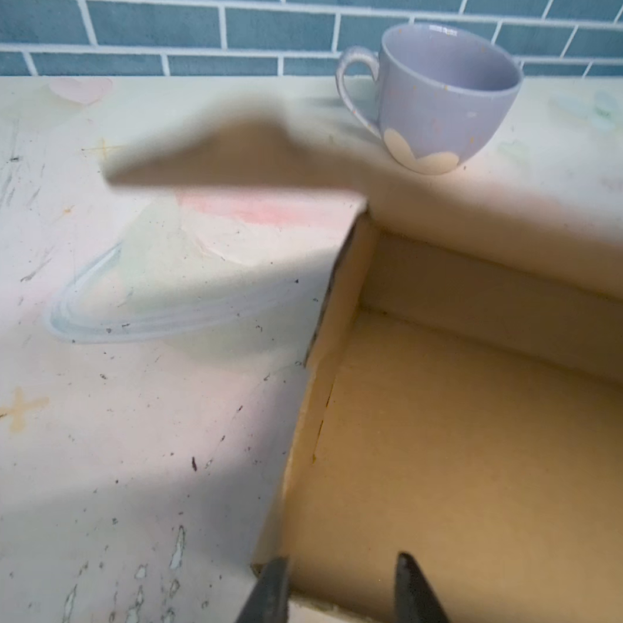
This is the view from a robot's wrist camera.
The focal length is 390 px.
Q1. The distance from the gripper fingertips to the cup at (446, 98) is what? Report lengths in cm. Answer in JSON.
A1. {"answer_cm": 30.2}

